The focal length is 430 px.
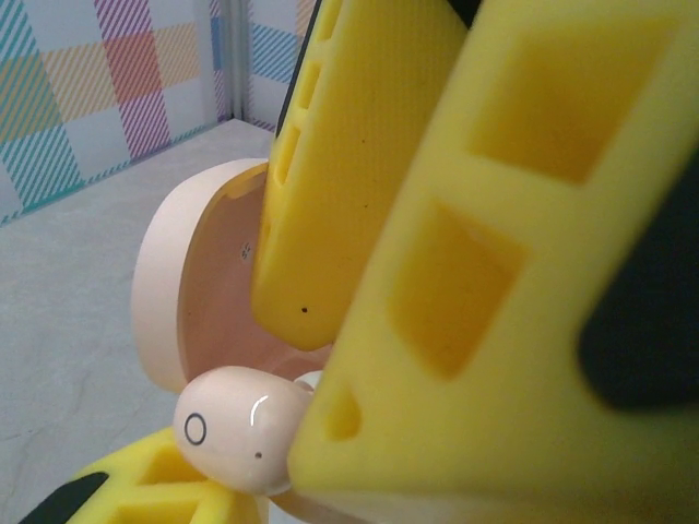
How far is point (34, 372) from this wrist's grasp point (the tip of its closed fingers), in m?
0.404

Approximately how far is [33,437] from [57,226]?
0.945 ft

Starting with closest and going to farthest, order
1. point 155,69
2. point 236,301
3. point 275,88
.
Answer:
point 236,301 → point 155,69 → point 275,88

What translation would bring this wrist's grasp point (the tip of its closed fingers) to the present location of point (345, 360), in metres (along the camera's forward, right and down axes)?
(-0.054, -0.001, -0.026)

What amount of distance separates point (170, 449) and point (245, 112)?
873 mm

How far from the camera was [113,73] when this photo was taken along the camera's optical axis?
60.7 centimetres

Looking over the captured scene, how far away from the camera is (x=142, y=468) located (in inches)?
2.71

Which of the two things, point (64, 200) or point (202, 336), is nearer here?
point (202, 336)

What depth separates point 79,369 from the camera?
15.28 inches

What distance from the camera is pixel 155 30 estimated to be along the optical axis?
64.3 centimetres

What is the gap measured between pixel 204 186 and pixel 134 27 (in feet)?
2.292

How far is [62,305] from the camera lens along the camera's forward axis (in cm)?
44.1

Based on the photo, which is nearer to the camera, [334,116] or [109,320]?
[334,116]

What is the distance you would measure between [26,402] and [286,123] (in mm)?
411

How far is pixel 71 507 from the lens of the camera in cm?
6.1

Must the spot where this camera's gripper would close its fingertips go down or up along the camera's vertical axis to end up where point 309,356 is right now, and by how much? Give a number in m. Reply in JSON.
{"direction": "up", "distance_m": 0.017}

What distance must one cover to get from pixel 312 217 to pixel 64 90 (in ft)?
2.120

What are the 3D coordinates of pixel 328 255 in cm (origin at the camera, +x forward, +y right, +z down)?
(6.8, -0.2, -0.1)

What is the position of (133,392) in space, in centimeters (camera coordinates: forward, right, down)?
(37.8, -18.6, 11.5)

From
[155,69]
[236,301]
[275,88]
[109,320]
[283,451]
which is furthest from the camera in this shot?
[275,88]

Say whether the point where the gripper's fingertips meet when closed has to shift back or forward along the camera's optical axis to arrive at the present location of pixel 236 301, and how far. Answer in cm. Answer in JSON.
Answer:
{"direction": "back", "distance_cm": 1.8}

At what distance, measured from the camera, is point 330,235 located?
6.7 centimetres

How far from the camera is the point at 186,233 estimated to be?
0.056 metres

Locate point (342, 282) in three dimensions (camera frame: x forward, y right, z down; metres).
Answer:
(0.070, 0.000, 0.003)

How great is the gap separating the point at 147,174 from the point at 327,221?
2.170ft

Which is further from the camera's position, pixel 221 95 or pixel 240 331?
pixel 221 95

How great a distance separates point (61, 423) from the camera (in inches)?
13.80
